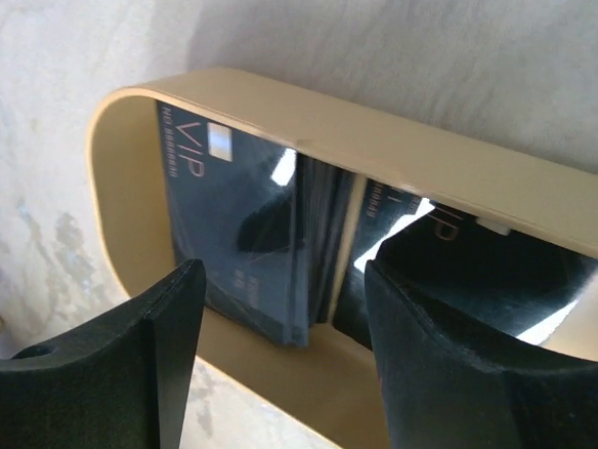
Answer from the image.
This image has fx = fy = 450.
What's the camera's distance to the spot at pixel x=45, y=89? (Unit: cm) Somewhere near 22.1cm.
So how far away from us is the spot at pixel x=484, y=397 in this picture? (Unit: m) Roughly 0.060m from the viewpoint.
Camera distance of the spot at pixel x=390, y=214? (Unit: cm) Approximately 14.0cm.
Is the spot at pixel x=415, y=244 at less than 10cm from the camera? No
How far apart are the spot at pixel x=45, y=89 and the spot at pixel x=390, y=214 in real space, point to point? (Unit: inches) About 7.4in apart.
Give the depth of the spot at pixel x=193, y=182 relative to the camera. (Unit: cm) It's about 14.9cm away.
